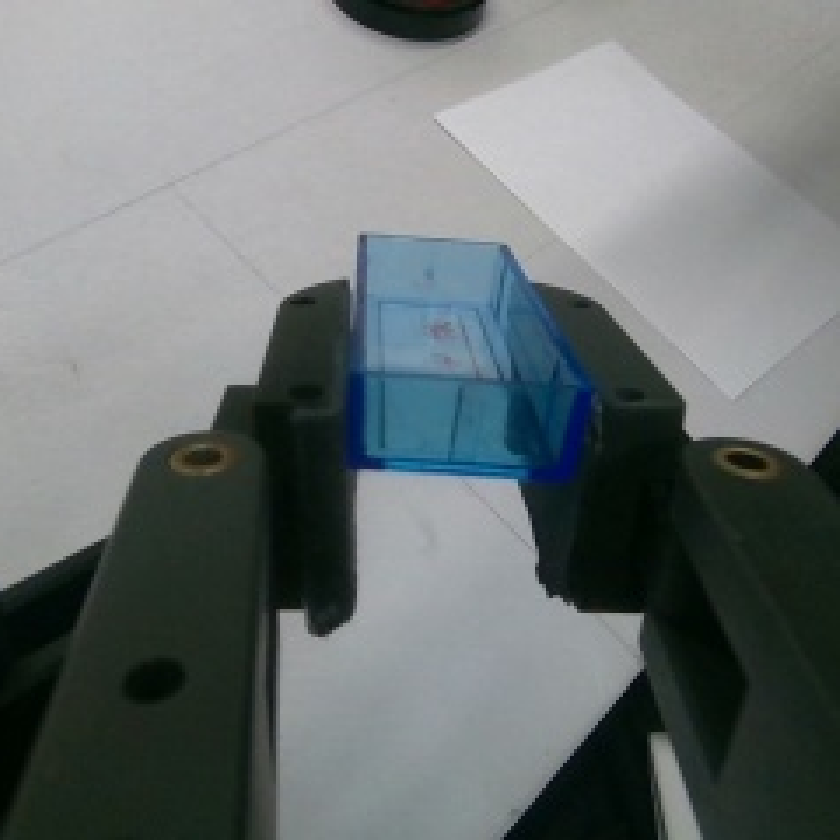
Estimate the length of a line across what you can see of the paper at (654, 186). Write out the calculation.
True size ≈ 14.4 cm
Edges: (536, 75), (811, 334)
Size in the image = sqrt((811 - 536)^2 + (334 - 75)^2) = 378 px
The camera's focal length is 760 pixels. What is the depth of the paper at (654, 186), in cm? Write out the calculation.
Depth = focal length * true size / size in the image = 760 * 14.4 / 378 = 29.0 cm
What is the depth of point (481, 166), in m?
0.269
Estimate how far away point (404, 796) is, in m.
0.161
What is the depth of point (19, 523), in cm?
17.5
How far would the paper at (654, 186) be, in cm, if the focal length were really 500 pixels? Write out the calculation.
Depth = focal length * true size / size in the image = 500 * 14.4 / 378 = 19.0 cm
